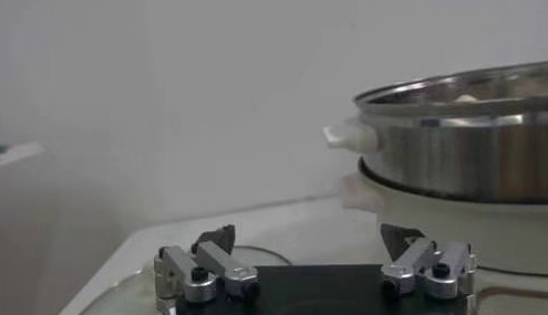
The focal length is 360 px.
Can you tell how far the point at (283, 111) is from the camera? (Unit: inches)
27.5 inches.
What's the distance to the point at (90, 259) from the camera position? (Unit: inches)
30.8 inches.
What's the z-distance of the point at (365, 238) from the camera? (Unit: inches)
21.7 inches.
hey which is further back, the point at (12, 292) or the point at (530, 226)
The point at (12, 292).
Quick one: depth of the point at (536, 260)? (Unit: inches)
9.7 inches.
What is the distance between the camera and the point at (441, 170)? (Unit: inches)
10.6 inches.
need distance the point at (530, 226) to the point at (536, 260)
(Unit: inches)
1.1 inches.
